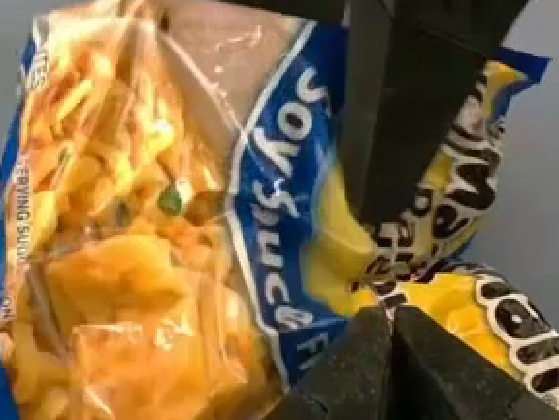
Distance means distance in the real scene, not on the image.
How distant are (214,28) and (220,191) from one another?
33 mm

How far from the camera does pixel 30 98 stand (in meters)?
0.125

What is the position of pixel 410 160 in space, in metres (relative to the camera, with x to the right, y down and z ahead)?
(0.022, -0.008, 0.102)

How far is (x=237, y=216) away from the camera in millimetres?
109

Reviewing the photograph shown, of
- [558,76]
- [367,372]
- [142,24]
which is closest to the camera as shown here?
[367,372]

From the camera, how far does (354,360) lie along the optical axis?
3.22 inches

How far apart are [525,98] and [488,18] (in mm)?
85

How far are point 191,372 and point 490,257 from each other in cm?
7.6

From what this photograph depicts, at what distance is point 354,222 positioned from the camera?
10.7 cm

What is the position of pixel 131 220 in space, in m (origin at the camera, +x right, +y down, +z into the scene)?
(-0.025, 0.002, 0.109)

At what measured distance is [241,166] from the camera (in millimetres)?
111

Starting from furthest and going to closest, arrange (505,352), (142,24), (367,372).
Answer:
(142,24), (505,352), (367,372)

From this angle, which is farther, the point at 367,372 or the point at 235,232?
the point at 235,232

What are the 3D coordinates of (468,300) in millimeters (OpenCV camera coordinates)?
(33, 16, 106)

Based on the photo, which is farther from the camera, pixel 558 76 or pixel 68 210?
pixel 558 76

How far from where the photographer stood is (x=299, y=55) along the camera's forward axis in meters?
0.119

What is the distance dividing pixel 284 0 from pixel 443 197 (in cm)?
5.5

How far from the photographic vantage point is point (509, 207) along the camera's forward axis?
5.86 inches

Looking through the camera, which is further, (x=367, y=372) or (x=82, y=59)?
(x=82, y=59)

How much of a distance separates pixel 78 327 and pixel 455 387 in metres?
0.062

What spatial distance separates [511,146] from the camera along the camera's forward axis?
0.161 m

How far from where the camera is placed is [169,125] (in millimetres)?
114

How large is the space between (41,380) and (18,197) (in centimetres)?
3.3
